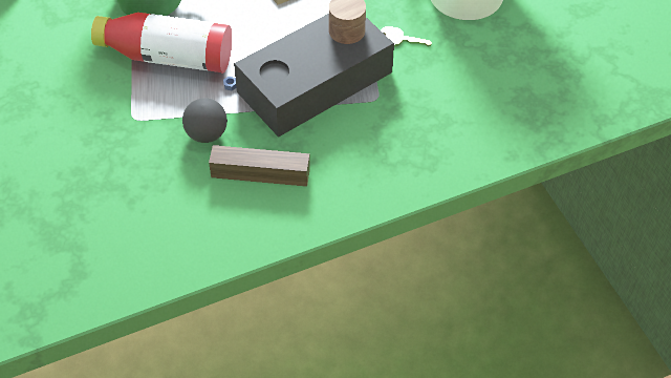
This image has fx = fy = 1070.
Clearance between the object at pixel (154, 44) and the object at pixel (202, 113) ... 47 mm
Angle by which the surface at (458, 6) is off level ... 81 degrees
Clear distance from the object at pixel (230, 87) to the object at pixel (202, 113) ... 40 mm
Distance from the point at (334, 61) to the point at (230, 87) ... 111 mm
